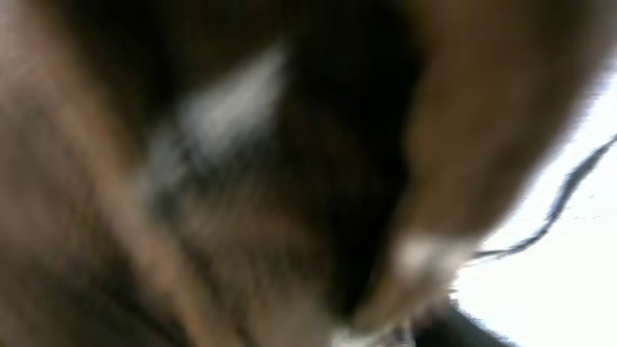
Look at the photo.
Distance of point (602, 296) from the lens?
Around 154 mm

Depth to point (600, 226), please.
Around 134 mm

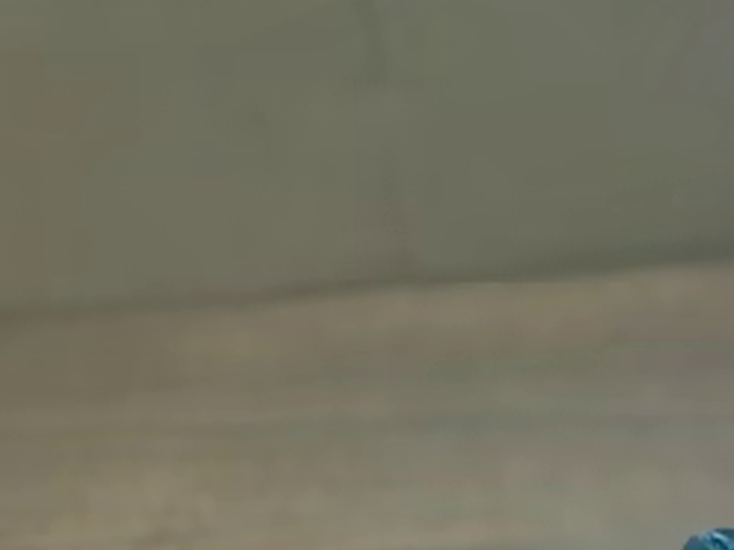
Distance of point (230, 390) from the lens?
Around 578 mm

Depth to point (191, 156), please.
Around 644 mm

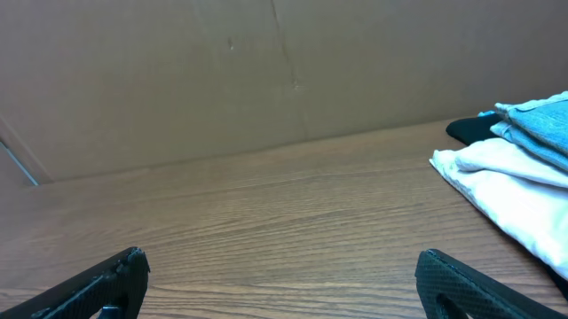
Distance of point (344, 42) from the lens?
Around 529 mm

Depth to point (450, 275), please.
Around 77 mm

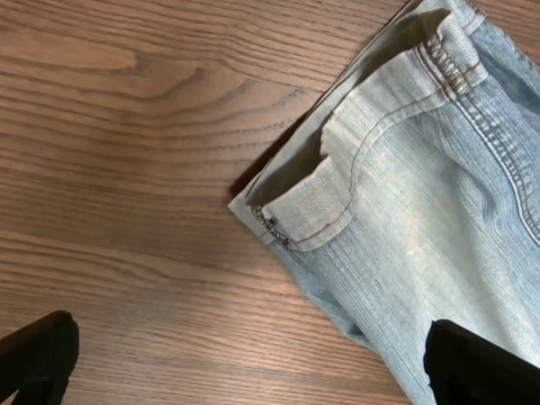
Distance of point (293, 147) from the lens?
Around 232 mm

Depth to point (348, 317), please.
Around 261 mm

